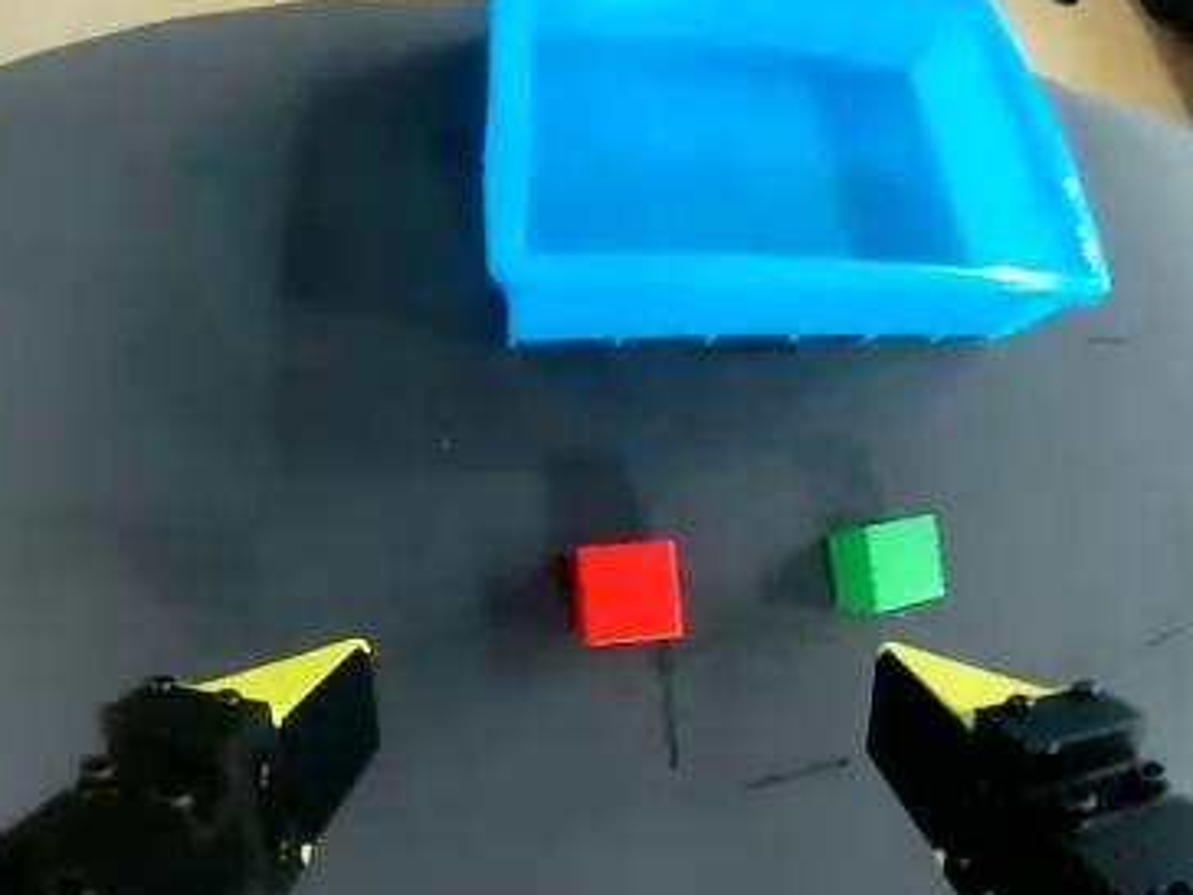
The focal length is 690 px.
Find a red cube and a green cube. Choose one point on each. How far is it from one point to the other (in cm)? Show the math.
Red cube: at (630, 601), depth ≈ 20.0 cm
Green cube: at (886, 565), depth ≈ 21.6 cm
Offset in the image plane ≈ 8.6 cm
Depth offset = 21.6 - 20.0 = 1.6 cm
Straight-line distance = sqrt(offset in the image plane^2 + depth offset^2) = sqrt(8.6^2 + 1.6^2) = 8.7 cm
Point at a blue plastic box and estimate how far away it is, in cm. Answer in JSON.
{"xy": [768, 132], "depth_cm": 28.5}
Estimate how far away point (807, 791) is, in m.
0.218
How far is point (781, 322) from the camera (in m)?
0.241
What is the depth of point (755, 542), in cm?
24.0
